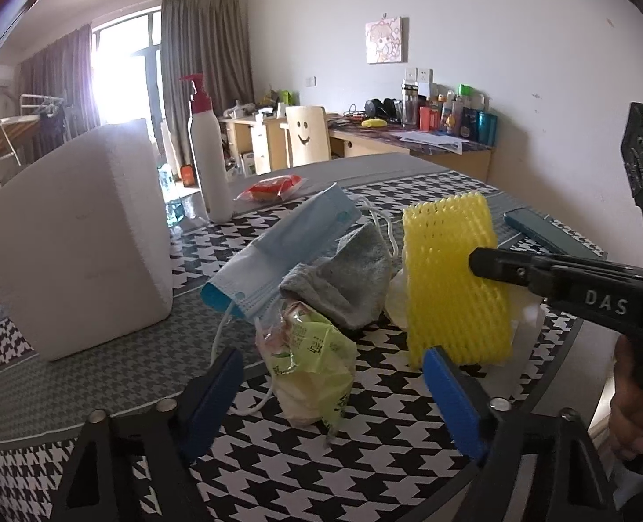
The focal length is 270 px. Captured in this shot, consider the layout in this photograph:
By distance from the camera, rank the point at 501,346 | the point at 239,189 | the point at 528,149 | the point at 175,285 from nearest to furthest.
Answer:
the point at 501,346, the point at 175,285, the point at 239,189, the point at 528,149

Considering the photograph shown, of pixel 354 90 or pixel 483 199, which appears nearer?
pixel 483 199

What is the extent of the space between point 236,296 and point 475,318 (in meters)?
0.140

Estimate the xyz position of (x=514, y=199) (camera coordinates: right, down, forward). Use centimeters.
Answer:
(35.2, -12.0, 39.7)

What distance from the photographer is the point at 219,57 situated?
8.507 ft

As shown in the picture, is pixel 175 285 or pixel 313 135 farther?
pixel 313 135

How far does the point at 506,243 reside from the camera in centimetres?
27.2

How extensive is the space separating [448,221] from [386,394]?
11.7 centimetres

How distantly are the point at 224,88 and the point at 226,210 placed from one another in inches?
140.53

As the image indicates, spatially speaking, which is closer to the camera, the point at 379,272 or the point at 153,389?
the point at 153,389

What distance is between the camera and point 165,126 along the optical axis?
9.269ft

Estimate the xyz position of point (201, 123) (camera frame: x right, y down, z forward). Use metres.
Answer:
(-0.142, -0.164, 0.267)

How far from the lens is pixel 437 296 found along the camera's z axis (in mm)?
156

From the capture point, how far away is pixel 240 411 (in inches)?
5.31

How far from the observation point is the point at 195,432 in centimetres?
6.0

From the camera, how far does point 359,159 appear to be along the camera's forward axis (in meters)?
0.557

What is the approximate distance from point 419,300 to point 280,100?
282.4 centimetres

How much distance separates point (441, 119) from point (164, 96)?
327.5 centimetres

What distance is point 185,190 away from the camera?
2779 millimetres

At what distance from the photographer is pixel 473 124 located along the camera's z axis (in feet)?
2.997

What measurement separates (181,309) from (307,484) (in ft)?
0.555

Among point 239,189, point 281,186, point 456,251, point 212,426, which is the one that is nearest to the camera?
point 212,426

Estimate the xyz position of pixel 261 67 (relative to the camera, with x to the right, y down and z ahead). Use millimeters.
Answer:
(-747, -2345, 2606)
